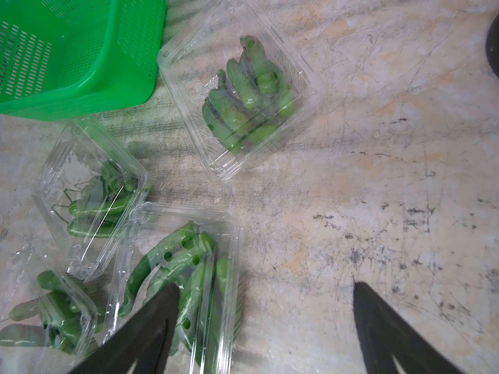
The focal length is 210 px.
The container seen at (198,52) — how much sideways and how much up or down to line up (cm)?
10.8 cm to the left, 10.7 cm up
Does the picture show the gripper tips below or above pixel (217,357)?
above
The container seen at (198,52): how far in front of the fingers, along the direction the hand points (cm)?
31.3 cm
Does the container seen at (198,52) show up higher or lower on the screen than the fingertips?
higher
